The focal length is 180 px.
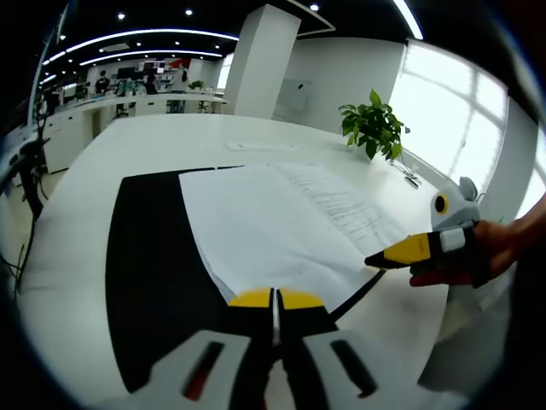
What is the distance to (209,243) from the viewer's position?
186 mm

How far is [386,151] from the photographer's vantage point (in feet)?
2.744

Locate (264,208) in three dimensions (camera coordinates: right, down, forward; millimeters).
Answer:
(-16, 5, 258)

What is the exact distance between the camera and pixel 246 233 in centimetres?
21.1

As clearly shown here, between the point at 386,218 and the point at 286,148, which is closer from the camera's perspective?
the point at 386,218

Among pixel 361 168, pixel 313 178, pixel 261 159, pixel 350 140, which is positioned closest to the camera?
pixel 313 178

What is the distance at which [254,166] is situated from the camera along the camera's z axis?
368mm

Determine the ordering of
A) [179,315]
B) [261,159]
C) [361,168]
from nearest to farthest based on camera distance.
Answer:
[179,315], [261,159], [361,168]

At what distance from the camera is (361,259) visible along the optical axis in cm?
21.1

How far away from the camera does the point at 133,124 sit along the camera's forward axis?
1.679ft

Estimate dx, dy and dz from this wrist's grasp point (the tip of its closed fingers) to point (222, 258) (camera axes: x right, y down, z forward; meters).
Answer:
(-0.058, -0.004, 0.058)

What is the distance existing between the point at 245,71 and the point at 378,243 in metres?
2.829

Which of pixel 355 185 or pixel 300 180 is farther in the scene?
pixel 355 185

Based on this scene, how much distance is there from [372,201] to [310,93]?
3.141 m

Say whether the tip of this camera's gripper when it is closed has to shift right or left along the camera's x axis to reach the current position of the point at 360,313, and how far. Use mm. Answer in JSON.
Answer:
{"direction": "right", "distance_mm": 88}

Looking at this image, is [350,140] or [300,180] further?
[350,140]

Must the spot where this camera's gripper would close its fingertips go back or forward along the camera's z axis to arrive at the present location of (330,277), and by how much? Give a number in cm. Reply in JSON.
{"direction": "forward", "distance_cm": 6.5}

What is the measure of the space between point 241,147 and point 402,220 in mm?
471

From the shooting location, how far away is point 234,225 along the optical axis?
0.217 metres

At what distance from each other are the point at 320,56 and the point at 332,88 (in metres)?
0.799

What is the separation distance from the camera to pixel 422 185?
95.5 centimetres

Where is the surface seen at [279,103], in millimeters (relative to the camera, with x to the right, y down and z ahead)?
(84, -2104, 3322)

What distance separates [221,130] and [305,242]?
54.9 centimetres

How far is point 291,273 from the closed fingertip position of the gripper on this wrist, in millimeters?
63

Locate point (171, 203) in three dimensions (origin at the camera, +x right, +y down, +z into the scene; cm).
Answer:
(-14.5, -0.2, 22.1)

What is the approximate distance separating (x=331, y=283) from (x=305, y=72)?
367.8 centimetres

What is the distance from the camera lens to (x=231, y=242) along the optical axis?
195mm
